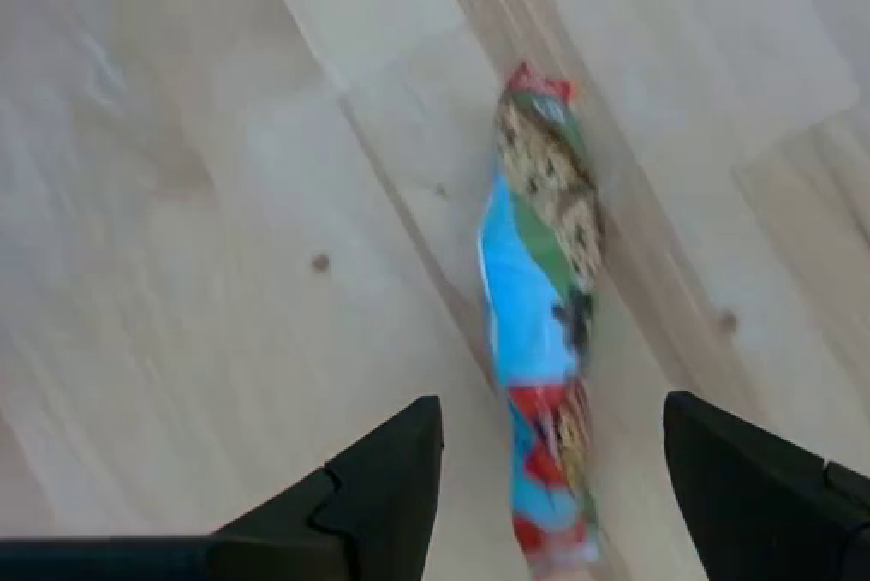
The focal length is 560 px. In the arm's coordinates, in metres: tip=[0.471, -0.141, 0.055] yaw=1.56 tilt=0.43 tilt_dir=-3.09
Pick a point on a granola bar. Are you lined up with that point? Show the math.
Granola bar: at (542, 317)
Going straight down, the gripper lands at: (543, 402)
Gap right in the picture ~ 0.000 m
Gap up in the picture ~ 0.021 m
Picture right, in the arm's axes = (cos(yaw), sin(yaw)) = (cos(1.56), sin(1.56)) = (0.011, 1.000)
Picture up, in the arm's axes = (-sin(yaw), cos(yaw)) = (-1.000, 0.011)
Move = gap right * picture right + gap up * picture up = 0.000 * (0.011, 1.000) + 0.021 * (-1.000, 0.011) = (-0.021, 0.000) m
Target = tip + move = (0.471, -0.141) + (-0.021, 0.000) = (0.450, -0.141) m
Length of the move = sqrt((-0.021)**2 + 0.000**2) = 0.021 m
Lined up (within 0.02 m)? 0.021 >= 0.02, so no
